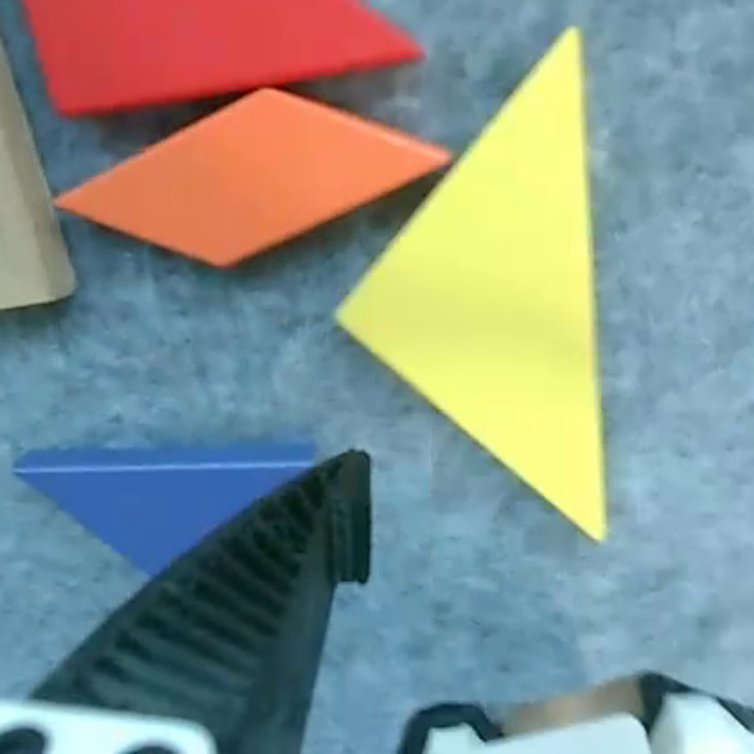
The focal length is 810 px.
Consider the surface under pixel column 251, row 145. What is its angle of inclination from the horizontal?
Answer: Around 1 degree
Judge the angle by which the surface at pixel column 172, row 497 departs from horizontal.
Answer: Around 5 degrees
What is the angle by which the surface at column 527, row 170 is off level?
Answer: Around 2 degrees
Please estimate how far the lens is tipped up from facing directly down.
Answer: Around 21 degrees
